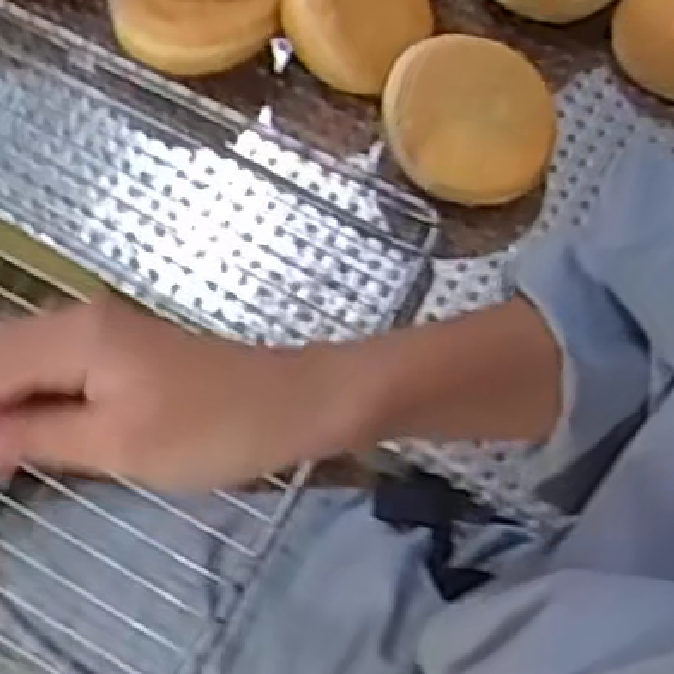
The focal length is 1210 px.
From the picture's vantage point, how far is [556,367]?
414mm

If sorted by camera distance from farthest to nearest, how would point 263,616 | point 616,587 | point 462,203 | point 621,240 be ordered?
1. point 462,203
2. point 263,616
3. point 621,240
4. point 616,587

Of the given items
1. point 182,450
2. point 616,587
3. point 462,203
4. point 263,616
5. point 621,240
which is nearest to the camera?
point 616,587

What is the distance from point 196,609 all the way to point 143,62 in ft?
1.04

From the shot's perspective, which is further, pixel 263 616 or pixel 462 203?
pixel 462 203

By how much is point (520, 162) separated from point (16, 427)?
1.372ft

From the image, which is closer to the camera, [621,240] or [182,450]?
[182,450]

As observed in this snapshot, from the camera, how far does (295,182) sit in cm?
72.0

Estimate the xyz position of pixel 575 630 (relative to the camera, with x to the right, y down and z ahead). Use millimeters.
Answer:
(53, 65, 276)

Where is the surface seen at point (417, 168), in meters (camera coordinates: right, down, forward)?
(0.045, -0.096, 0.696)

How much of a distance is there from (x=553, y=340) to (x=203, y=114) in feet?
1.13

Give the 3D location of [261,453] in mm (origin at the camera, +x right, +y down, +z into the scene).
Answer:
(-23, 35, 368)

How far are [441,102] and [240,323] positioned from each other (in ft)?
0.56

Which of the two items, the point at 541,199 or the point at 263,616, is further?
the point at 541,199

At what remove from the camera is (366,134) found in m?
0.73

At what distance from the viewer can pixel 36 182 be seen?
681mm

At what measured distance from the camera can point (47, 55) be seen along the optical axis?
0.71m

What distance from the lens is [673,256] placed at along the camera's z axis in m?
0.40

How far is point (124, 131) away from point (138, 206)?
5.0 cm

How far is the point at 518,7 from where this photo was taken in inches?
29.36

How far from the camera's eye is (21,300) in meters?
0.64

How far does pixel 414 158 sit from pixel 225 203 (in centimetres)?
11.1

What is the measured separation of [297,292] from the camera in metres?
0.67
